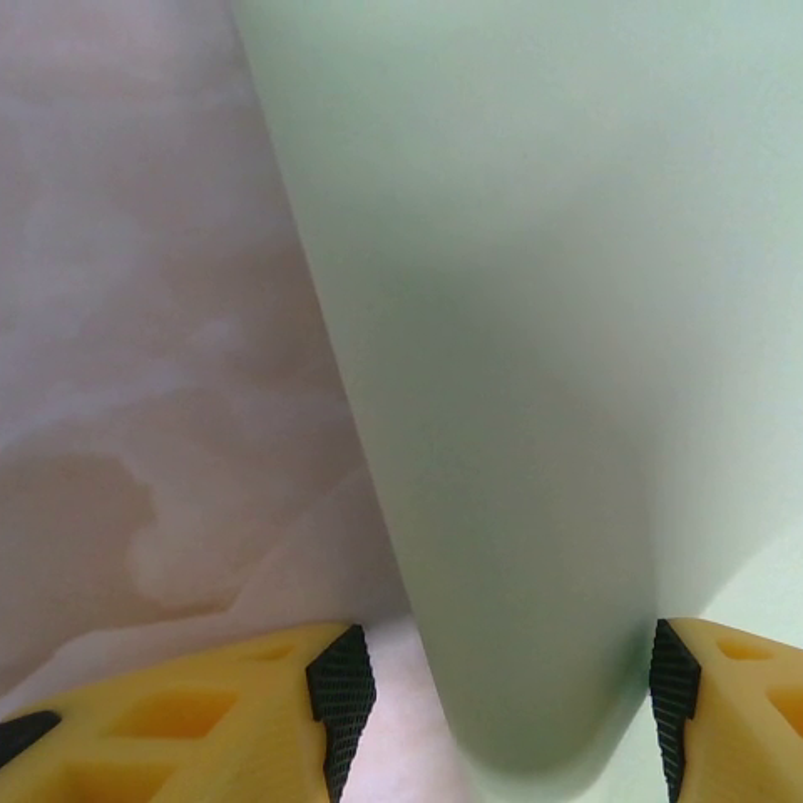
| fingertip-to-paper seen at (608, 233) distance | 5.9 cm |
